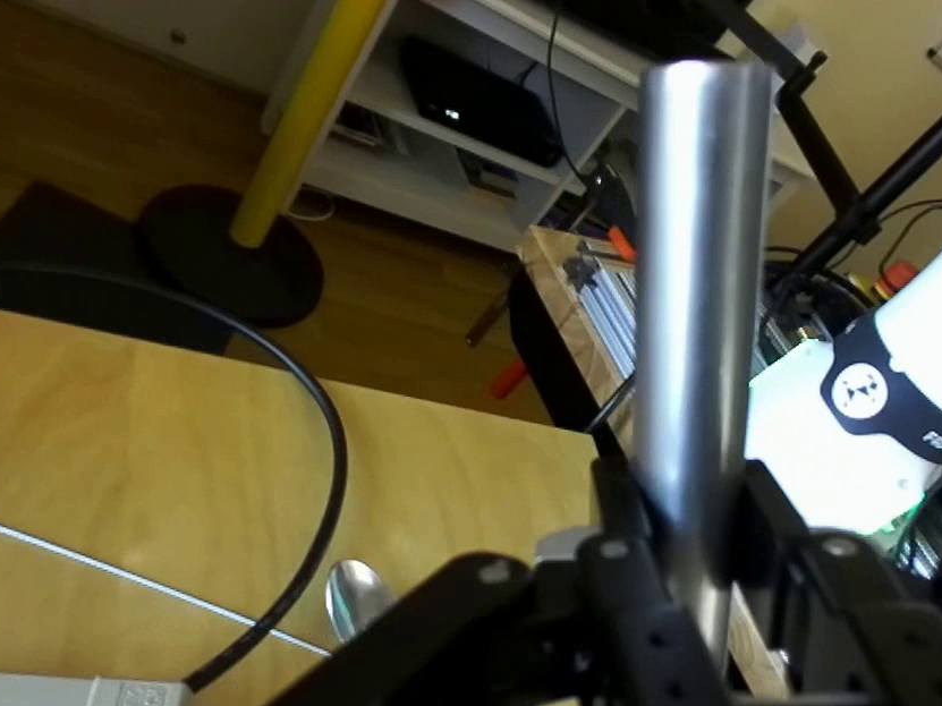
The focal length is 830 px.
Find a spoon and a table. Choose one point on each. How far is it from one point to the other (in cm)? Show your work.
Spoon: at (356, 598), depth: about 39.1 cm
Table: at (438, 464), depth: about 50.5 cm
Gap in the image plane: about 6.2 cm
Depth gap = 50.5 - 39.1 = 11.4 cm
Straight-line distance = sqrt(gap in the image plane^2 + depth gap^2) = sqrt(6.2^2 + 11.4^2) = 13.0 cm
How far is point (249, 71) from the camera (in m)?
1.804
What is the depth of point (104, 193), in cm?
147.4
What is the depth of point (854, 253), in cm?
92.0
